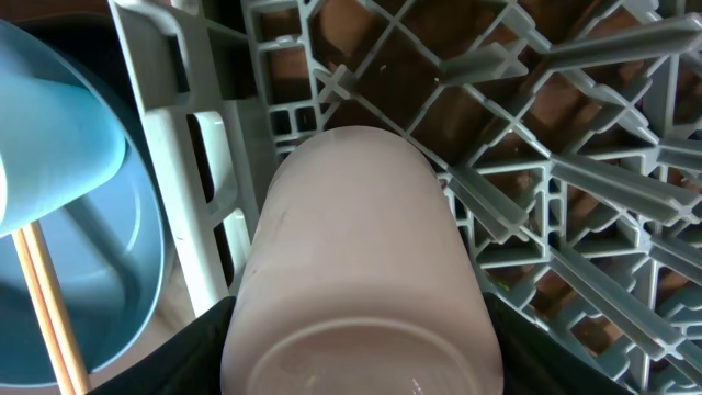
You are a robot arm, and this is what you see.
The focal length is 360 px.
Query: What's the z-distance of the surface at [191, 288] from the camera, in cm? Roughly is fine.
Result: approximately 12 centimeters
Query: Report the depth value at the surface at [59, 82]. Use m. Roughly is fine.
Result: approximately 0.18 meters
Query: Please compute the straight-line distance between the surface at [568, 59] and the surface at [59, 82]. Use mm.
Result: approximately 245 millimeters
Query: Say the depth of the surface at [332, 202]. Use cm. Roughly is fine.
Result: approximately 9 centimeters
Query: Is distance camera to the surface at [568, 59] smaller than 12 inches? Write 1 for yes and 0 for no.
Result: 1
